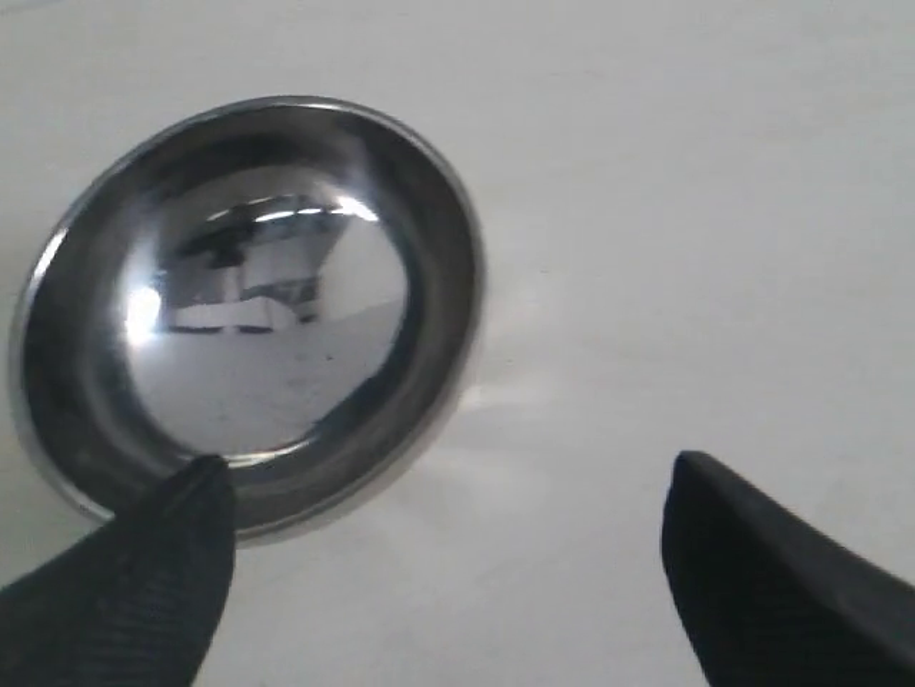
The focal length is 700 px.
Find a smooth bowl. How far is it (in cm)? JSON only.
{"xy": [255, 296], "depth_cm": 22.6}
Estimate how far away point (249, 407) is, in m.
0.221
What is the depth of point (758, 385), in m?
0.235
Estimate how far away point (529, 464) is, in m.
0.234
